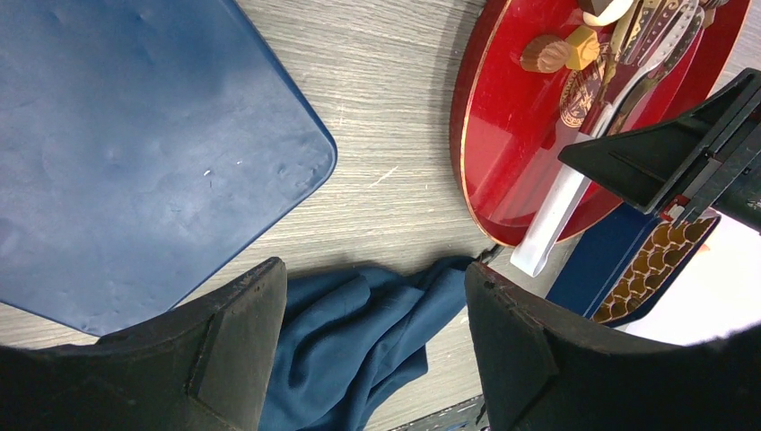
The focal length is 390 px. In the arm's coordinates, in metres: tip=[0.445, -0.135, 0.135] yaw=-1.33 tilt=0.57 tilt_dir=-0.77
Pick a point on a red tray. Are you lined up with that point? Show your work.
Red tray: pixel (519, 108)
Spot straight below the gripper: (289, 162)
Gap right in the picture: about 0.183 m
Gap up in the picture: about 0.004 m
Picture right, in the arm's axes = (cos(yaw), sin(yaw)) = (cos(-1.33), sin(-1.33)) = (0.238, -0.971)
Picture up, in the arm's axes = (-sin(yaw), cos(yaw)) = (0.971, 0.238)
Move = gap right * picture right + gap up * picture up = 0.183 * (0.238, -0.971) + 0.004 * (0.971, 0.238) = (0.047, -0.177) m
Goal = tip + move = (0.445, -0.135) + (0.047, -0.177) = (0.492, -0.312) m
Distance to move = sqrt(0.047^2 + (-0.177)^2) = 0.183 m
Lined up (within 0.02 m)? 0.183 >= 0.02, so no
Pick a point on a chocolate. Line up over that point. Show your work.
Chocolate: pixel (546, 56)
Spot straight below the gripper: (289, 162)
Gap right in the picture: about 0.179 m
Gap up in the picture: about 0.046 m
Picture right, in the arm's axes = (cos(yaw), sin(yaw)) = (cos(-1.33), sin(-1.33)) = (0.238, -0.971)
Picture up, in the arm's axes = (-sin(yaw), cos(yaw)) = (0.971, 0.238)
Move = gap right * picture right + gap up * picture up = 0.179 * (0.238, -0.971) + 0.046 * (0.971, 0.238) = (0.087, -0.163) m
Goal = tip + move = (0.445, -0.135) + (0.087, -0.163) = (0.532, -0.298) m
Distance to move = sqrt(0.087^2 + (-0.163)^2) = 0.185 m
Lined up before the move (within 0.02 m)? 0.185 >= 0.02, so no
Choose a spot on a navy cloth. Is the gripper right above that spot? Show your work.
Navy cloth: pixel (365, 313)
Spot straight below the gripper: (289, 162)
Gap right in the picture: about 0.039 m
Gap up in the picture: about -0.131 m
Picture right, in the arm's axes = (cos(yaw), sin(yaw)) = (cos(-1.33), sin(-1.33)) = (0.238, -0.971)
Picture up, in the arm's axes = (-sin(yaw), cos(yaw)) = (0.971, 0.238)
Move = gap right * picture right + gap up * picture up = 0.039 * (0.238, -0.971) + (-0.131) * (0.971, 0.238) = (-0.118, -0.069) m
Goal = tip + move = (0.445, -0.135) + (-0.118, -0.069) = (0.327, -0.204) m
Distance to move = sqrt((-0.118)^2 + (-0.069)^2) = 0.137 m
Lined up (within 0.02 m)? 0.137 >= 0.02, so no
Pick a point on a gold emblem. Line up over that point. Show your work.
Gold emblem: pixel (585, 80)
Spot straight below the gripper: (289, 162)
Gap right in the picture: about 0.249 m
Gap up in the picture: about 0.019 m
Picture right, in the arm's axes = (cos(yaw), sin(yaw)) = (cos(-1.33), sin(-1.33)) = (0.238, -0.971)
Picture up, in the arm's axes = (-sin(yaw), cos(yaw)) = (0.971, 0.238)
Move = gap right * picture right + gap up * picture up = 0.249 * (0.238, -0.971) + 0.019 * (0.971, 0.238) = (0.078, -0.237) m
Goal = tip + move = (0.445, -0.135) + (0.078, -0.237) = (0.523, -0.372) m
Distance to move = sqrt(0.078^2 + (-0.237)^2) = 0.250 m
Lined up before the move (within 0.02 m)? 0.250 >= 0.02, so no
